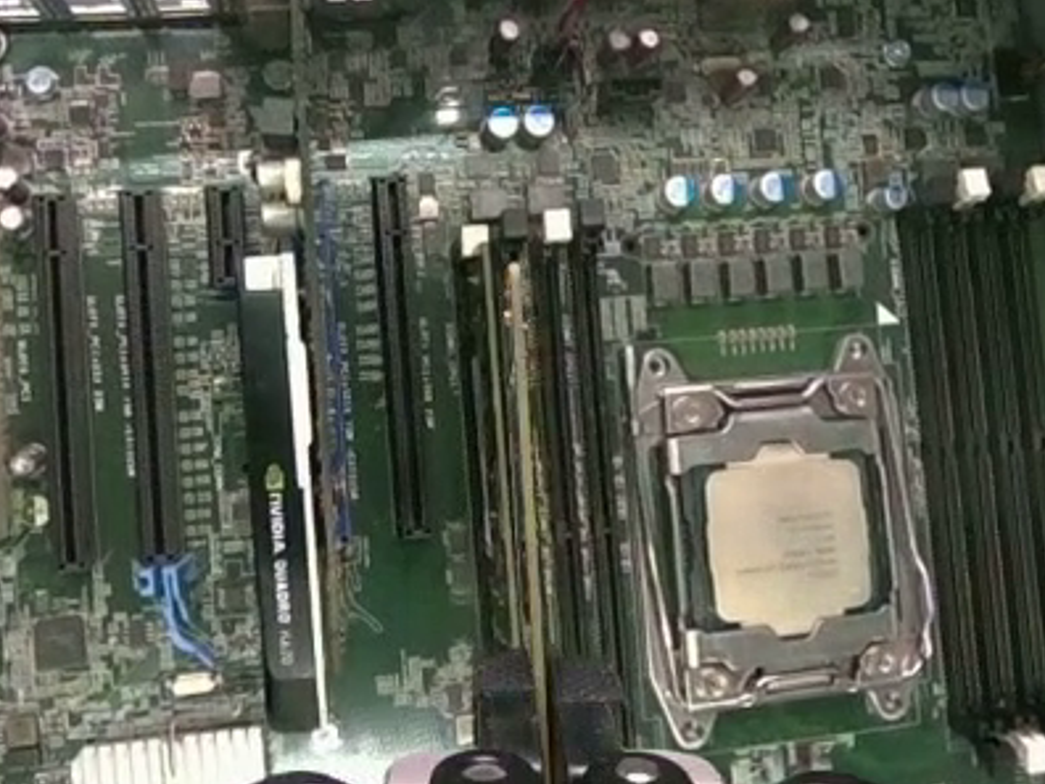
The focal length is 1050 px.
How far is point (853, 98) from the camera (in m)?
0.289
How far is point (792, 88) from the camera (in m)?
0.287
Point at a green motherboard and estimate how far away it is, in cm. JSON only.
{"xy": [75, 669], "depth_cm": 24.9}
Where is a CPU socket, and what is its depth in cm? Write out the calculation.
Location: (779, 563)
Opposite edges: (758, 377), (797, 697)
Apparent size = √((797 − 758)² + (697 − 377)²) = 322 px
Physical size ≈ 8.3 cm
Depth = focal length × physical size / apparent size = 1050 × 8.3 / 322 = 27.1 cm
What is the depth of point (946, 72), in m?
0.294
